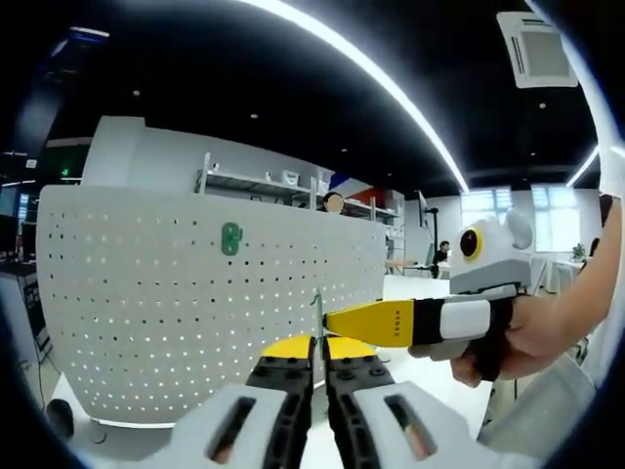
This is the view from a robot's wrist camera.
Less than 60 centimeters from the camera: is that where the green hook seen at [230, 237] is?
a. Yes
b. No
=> a
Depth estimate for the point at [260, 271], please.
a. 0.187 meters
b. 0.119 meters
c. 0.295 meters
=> c
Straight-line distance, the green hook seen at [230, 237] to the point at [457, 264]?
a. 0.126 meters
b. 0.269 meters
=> b
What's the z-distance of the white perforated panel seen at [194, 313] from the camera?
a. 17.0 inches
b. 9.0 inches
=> b
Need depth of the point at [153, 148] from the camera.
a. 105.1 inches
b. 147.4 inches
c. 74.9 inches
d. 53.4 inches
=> c
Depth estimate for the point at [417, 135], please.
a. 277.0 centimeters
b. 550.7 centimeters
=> a
